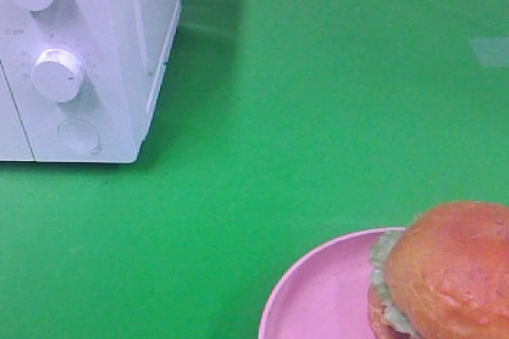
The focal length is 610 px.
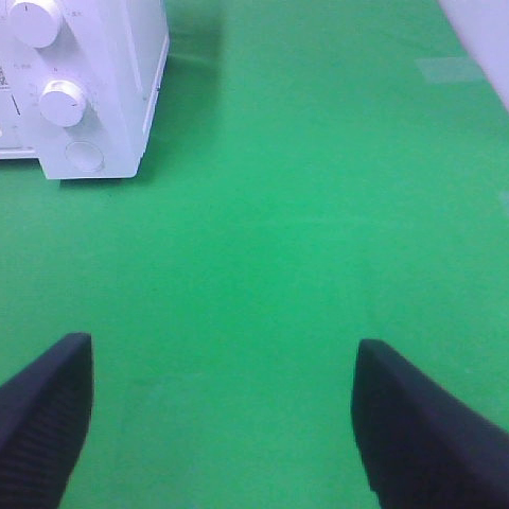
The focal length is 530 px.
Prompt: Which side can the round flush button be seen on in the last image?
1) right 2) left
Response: 2

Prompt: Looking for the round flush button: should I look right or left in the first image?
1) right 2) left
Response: 2

